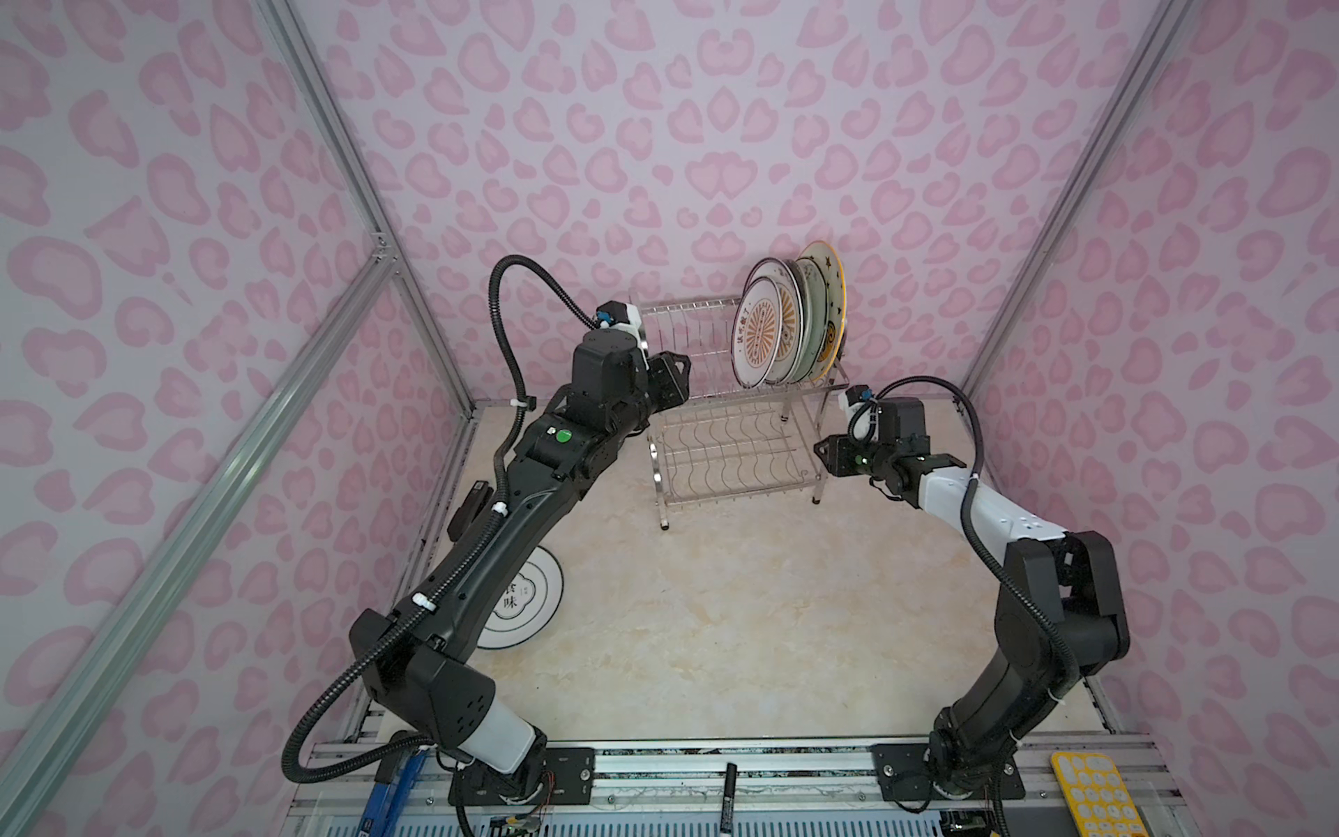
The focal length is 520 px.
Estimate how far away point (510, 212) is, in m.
0.93
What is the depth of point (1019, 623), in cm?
49.5
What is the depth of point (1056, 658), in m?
0.48
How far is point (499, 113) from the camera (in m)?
0.81
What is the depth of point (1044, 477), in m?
1.01
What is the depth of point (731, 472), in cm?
103.7
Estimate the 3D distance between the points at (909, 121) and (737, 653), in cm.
90.0
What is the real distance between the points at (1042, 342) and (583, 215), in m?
0.90
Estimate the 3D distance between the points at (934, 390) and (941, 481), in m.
0.69
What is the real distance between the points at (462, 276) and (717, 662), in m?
0.86
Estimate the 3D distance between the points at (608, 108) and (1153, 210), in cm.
82.9
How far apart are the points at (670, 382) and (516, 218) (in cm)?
53.0
